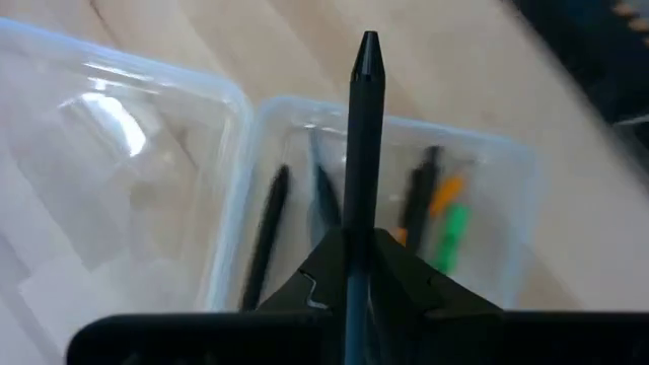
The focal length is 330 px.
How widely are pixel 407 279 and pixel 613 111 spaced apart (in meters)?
0.17

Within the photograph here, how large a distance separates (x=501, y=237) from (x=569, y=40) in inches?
4.42

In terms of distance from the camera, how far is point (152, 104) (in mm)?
192

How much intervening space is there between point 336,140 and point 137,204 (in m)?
0.12

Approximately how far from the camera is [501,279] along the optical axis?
178 mm

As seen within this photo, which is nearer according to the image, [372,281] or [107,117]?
[372,281]

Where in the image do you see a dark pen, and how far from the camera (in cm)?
[362, 142], 9.3 cm

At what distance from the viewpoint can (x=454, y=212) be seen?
17.8 centimetres

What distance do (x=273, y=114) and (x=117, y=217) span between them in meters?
0.11

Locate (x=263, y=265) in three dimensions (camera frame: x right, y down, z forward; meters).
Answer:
(-0.035, 0.043, 0.180)

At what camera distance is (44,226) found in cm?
19.5

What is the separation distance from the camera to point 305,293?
0.06 metres

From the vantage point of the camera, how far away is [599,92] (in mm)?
169

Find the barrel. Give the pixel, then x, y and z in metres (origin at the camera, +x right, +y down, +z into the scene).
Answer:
(357,228), at (0.009, 0.013, 0.097)

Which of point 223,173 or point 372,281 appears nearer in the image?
point 372,281

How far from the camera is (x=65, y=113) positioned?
19.5 centimetres

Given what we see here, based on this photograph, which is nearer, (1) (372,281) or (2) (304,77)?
(1) (372,281)

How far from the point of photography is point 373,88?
91mm

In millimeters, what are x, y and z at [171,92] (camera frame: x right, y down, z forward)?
(-91, -55, 191)
